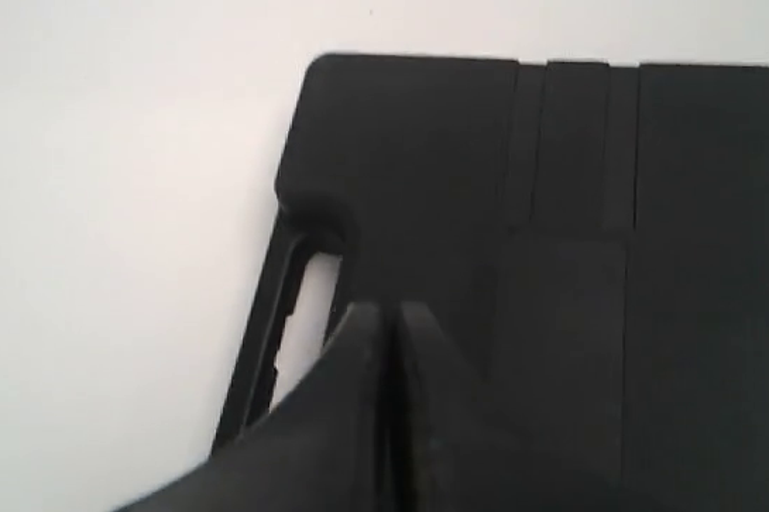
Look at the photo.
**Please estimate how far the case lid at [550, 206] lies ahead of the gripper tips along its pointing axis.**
6.2 inches

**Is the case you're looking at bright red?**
No, it's black.

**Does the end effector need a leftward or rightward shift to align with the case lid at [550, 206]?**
Right

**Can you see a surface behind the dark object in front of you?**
Yes, a pale one.

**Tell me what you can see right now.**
I see part of a black plastic case with a handle opening on its left side, resting on a plain white surface, with my dark, blurry gripper fingers at the bottom.

